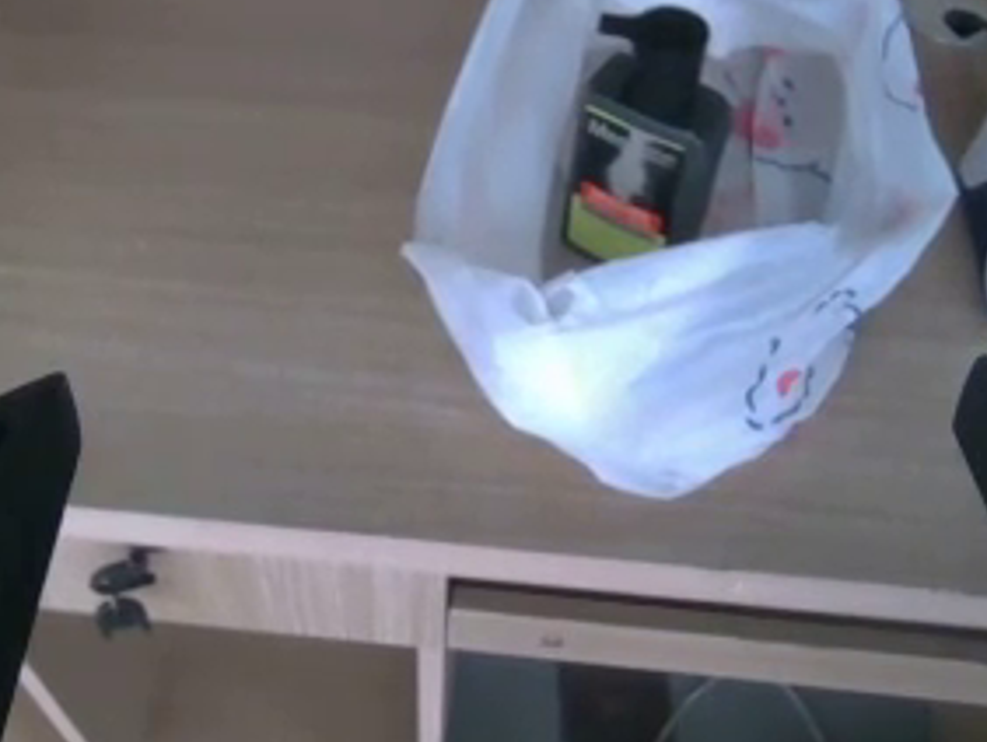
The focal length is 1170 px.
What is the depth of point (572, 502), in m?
0.503
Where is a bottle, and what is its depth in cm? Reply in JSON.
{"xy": [659, 117], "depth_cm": 49.6}
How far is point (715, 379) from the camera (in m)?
0.455
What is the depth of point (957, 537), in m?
0.497
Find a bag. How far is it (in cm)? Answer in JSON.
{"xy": [659, 358], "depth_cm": 44.0}
